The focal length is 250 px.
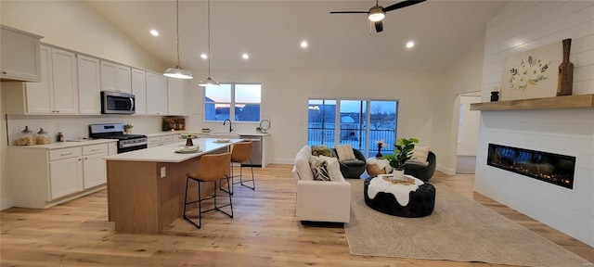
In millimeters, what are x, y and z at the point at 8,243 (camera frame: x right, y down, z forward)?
(-3006, 1147, 2600)

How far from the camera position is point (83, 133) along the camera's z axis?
15.1ft

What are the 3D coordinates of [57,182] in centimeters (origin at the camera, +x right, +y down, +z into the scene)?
(-342, 70, 355)

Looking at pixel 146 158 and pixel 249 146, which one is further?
pixel 249 146

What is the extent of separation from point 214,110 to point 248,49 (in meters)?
2.19

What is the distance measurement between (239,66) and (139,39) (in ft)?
7.61

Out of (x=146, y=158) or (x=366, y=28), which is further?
(x=366, y=28)

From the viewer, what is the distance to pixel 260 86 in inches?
276

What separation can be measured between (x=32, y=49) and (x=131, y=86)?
192cm

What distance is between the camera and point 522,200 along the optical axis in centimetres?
374

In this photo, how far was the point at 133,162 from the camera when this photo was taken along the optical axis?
282cm

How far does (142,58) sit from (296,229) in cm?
566

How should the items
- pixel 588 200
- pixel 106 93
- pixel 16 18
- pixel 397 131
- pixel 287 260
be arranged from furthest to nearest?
pixel 397 131, pixel 106 93, pixel 16 18, pixel 588 200, pixel 287 260

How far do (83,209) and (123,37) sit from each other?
3789mm

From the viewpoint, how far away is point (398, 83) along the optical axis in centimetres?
668

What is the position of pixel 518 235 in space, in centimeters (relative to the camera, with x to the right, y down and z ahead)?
(262, 121, 295)

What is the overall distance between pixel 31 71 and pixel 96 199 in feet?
6.57

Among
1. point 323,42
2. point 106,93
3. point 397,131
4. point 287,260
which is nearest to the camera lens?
point 287,260

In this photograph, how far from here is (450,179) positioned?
568 cm

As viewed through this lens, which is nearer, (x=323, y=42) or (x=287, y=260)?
(x=287, y=260)

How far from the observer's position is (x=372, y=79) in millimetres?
6730

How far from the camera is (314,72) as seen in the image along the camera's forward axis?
22.3 ft

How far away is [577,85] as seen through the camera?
3.02 metres
